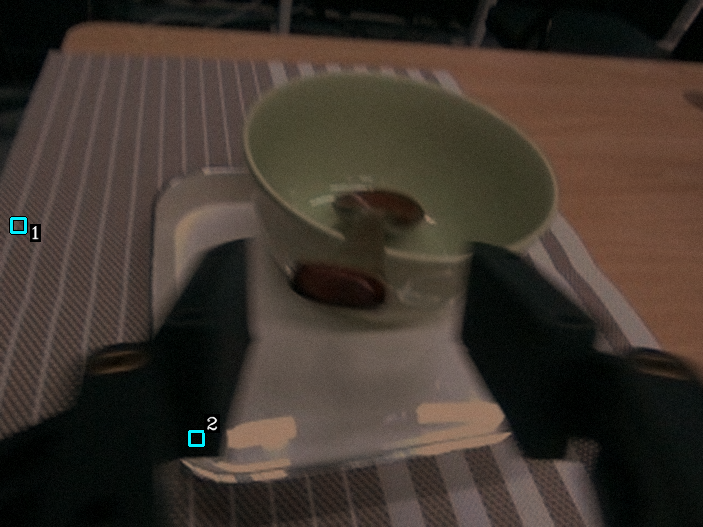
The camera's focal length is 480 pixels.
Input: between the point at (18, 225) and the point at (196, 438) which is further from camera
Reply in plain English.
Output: Looking at the point at (18, 225) and the point at (196, 438), the one further back is the point at (18, 225).
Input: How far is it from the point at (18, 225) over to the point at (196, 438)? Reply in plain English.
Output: A string stretched from the point at (18, 225) to the point at (196, 438) would measure 0.191 m.
